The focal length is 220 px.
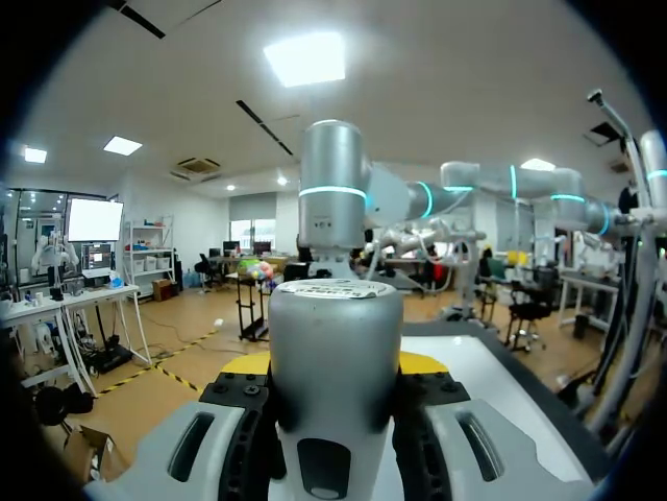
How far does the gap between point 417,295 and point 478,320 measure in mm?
2423

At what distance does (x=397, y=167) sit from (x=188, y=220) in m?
4.803

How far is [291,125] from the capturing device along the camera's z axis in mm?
2471

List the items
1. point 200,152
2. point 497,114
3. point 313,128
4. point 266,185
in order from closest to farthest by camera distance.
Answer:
1. point 313,128
2. point 497,114
3. point 200,152
4. point 266,185

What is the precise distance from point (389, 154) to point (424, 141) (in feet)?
2.524

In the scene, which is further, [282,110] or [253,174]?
[253,174]

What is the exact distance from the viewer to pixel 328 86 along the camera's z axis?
1701mm

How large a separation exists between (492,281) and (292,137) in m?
3.213

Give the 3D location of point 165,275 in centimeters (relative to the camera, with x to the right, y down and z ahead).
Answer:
(-368.8, 34.9, 362.3)

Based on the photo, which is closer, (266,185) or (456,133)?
(456,133)

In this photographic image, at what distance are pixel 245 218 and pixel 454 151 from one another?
4.922 metres

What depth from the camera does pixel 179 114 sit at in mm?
1643

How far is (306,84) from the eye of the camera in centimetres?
164.7

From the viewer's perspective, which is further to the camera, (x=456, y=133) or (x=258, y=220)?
(x=258, y=220)

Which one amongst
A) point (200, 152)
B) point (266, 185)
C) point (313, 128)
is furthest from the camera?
point (266, 185)

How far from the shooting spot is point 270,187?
16.013ft

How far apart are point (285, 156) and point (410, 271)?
350.9 centimetres

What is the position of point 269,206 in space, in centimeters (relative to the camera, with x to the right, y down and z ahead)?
(-171.0, -129.0, 515.4)

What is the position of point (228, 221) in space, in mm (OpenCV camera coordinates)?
(-3045, -1016, 5523)

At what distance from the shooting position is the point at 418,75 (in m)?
1.429

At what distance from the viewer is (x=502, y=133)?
200.5 cm

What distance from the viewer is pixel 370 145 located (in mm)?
3106

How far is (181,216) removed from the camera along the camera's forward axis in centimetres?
412.1
